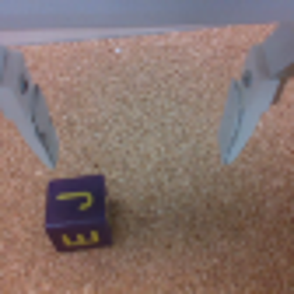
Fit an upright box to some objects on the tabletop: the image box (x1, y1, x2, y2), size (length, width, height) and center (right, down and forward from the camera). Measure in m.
- purple letter cube: [46, 175, 112, 252], [0.035, 0.035, 0.034], [-0.041, 0.043, 0.235] m

